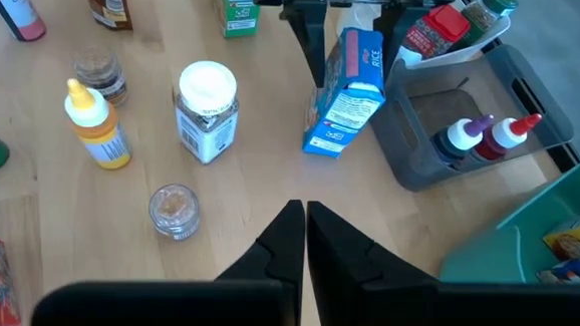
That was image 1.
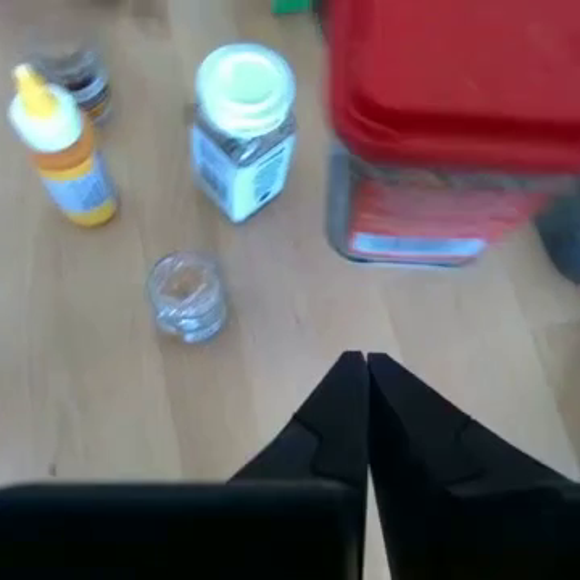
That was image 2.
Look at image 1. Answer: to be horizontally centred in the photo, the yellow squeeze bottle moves right.
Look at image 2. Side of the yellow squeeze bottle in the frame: left.
